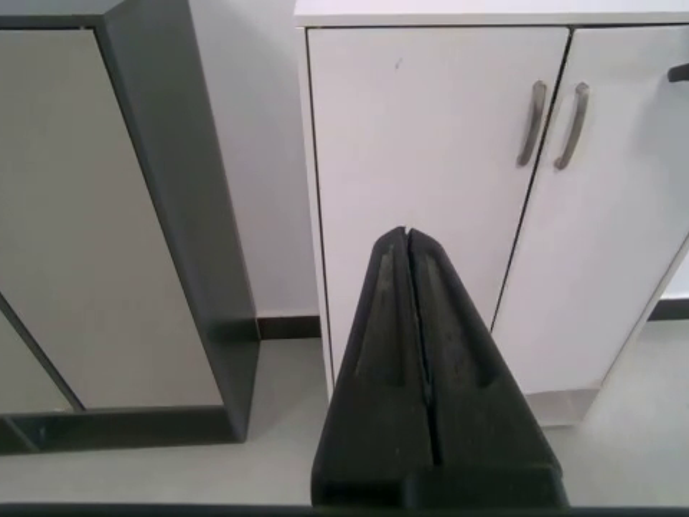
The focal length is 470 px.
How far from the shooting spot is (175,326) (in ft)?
2.145

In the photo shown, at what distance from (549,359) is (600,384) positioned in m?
0.137

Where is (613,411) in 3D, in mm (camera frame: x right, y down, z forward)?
(537, 305, 893)

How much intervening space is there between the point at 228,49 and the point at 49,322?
44.6 centimetres

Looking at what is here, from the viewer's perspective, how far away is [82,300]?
621 mm

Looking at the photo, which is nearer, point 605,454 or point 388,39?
point 388,39

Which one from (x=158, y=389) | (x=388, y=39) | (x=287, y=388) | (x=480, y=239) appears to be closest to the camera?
(x=388, y=39)

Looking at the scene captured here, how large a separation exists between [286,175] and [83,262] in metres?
0.336

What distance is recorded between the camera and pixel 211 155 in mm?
715

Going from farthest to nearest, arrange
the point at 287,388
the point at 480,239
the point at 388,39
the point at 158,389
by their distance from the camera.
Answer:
the point at 287,388, the point at 158,389, the point at 480,239, the point at 388,39

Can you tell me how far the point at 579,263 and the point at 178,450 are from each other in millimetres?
747

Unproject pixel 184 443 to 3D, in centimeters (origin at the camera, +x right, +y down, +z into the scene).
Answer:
(-29.0, 33.6, 86.0)

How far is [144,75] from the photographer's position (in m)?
0.491

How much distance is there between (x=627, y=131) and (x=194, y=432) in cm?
80.7

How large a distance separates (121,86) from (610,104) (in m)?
0.477

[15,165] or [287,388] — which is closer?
[15,165]

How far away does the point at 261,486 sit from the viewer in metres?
0.813

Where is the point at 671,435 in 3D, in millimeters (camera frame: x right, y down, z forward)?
(630, 342, 856)

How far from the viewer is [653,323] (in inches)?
40.39

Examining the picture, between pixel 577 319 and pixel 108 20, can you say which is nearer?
pixel 108 20

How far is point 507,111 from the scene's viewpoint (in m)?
0.459

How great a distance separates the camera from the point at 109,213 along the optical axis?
0.535 m

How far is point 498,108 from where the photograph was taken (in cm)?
45.7
